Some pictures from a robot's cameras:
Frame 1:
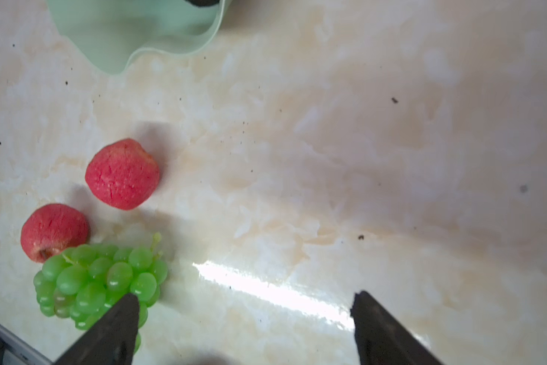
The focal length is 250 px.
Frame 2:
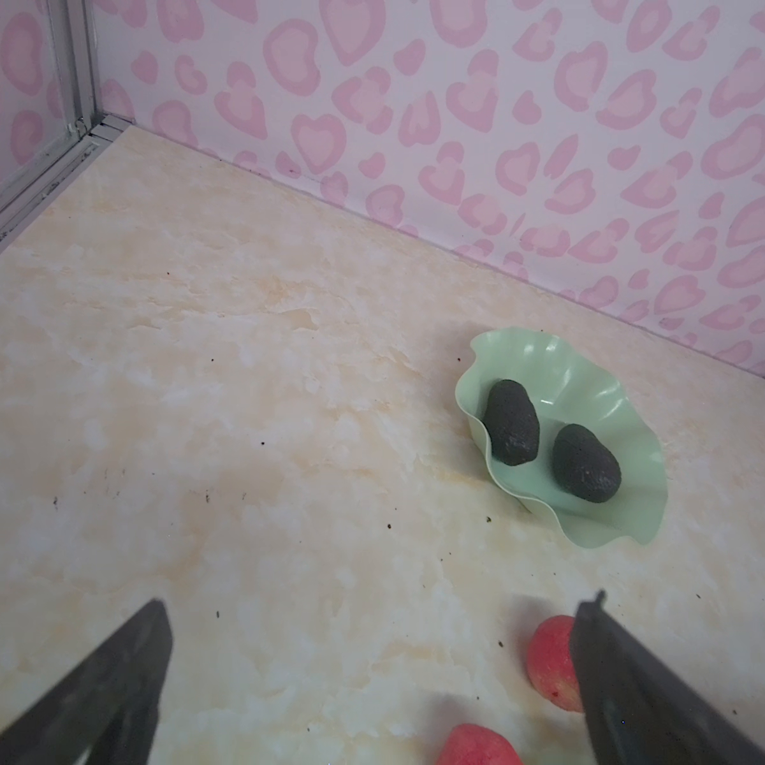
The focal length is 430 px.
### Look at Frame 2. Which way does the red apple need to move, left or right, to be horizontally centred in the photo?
Left.

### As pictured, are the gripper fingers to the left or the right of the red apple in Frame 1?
Right.

